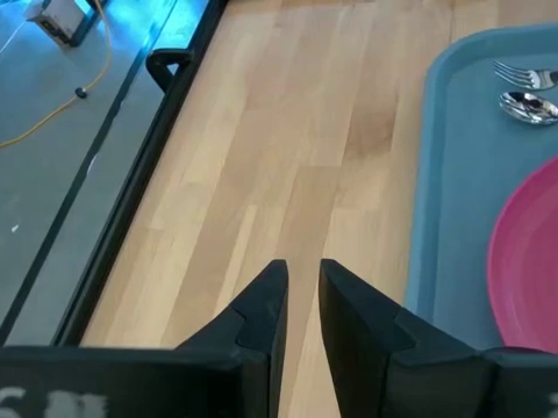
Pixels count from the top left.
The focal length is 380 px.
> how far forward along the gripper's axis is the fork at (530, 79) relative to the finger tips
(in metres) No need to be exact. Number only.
0.30
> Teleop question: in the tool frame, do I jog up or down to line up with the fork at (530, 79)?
up
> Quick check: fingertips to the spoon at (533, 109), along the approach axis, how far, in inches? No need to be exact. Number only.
10
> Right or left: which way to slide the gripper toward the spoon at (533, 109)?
right
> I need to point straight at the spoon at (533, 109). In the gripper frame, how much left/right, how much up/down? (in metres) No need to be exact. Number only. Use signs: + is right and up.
[0.24, 0.03]
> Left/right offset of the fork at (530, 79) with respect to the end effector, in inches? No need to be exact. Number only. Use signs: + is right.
10
